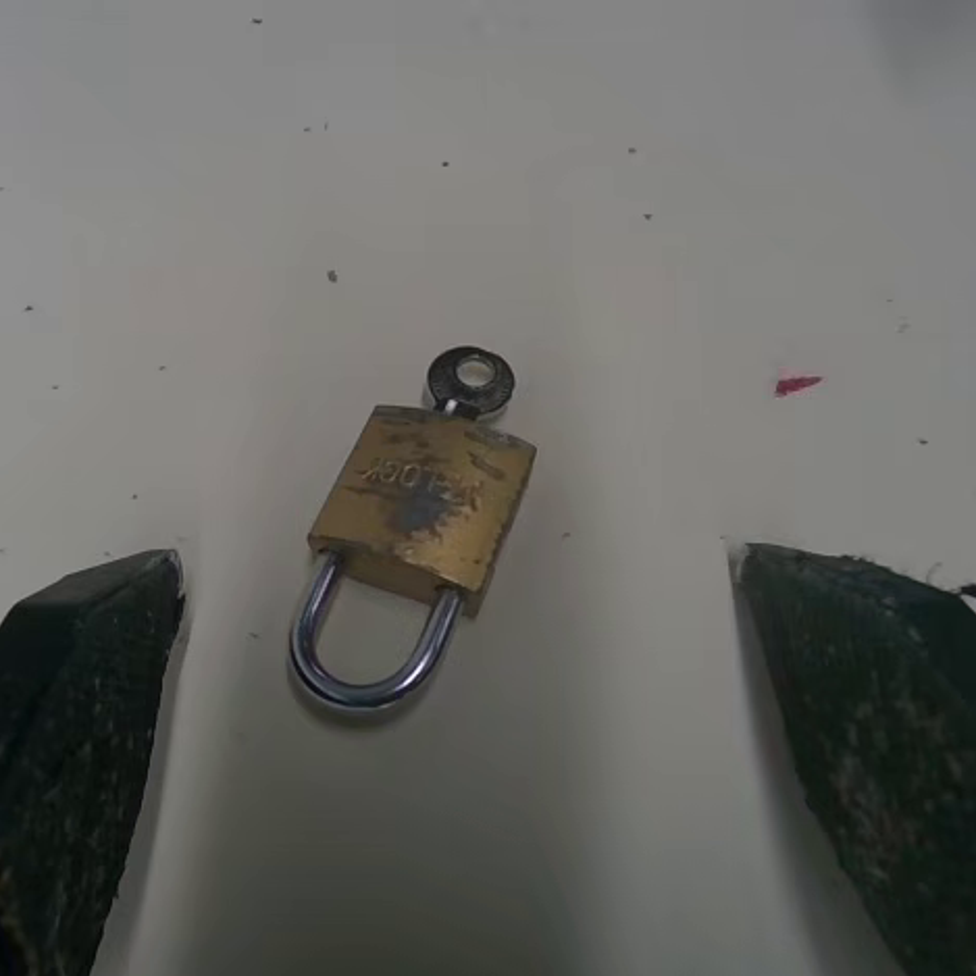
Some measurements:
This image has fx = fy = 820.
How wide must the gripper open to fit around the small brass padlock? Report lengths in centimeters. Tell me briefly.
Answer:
Roughly 2.2 centimeters.
